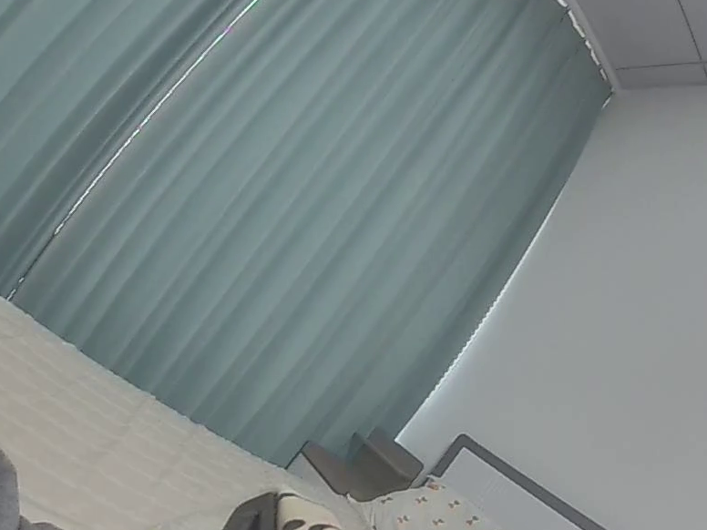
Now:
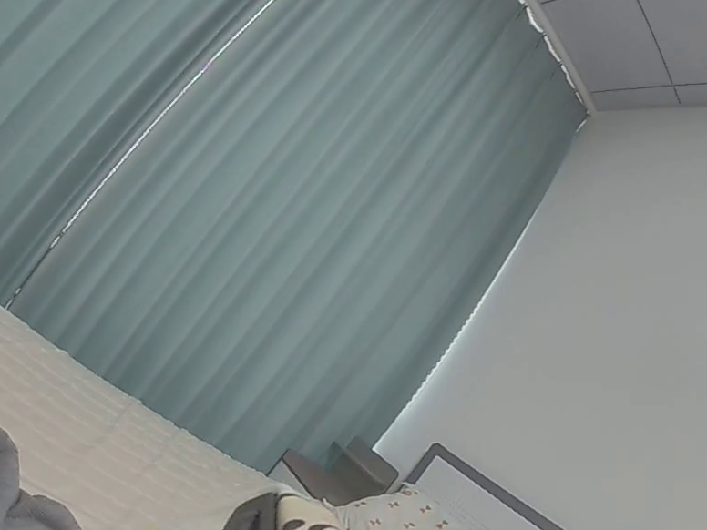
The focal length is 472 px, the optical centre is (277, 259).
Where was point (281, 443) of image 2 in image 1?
[302, 434]
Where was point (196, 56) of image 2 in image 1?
[208, 27]
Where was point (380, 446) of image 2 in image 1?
[403, 437]
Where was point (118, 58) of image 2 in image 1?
[125, 30]
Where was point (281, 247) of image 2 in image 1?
[301, 230]
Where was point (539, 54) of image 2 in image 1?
[564, 28]
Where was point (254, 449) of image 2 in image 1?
[274, 441]
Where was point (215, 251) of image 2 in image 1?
[231, 235]
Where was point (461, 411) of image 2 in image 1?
[486, 400]
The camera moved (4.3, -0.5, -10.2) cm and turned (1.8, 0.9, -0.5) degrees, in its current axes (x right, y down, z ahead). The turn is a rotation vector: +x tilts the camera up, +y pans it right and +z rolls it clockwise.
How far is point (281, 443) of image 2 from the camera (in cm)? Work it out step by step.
In image 1: (302, 434)
Lens distortion: too large to triangulate
Depth: about 191.3 cm
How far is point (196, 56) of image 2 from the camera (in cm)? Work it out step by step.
In image 1: (208, 27)
Lens distortion: too large to triangulate
Depth: about 153.1 cm
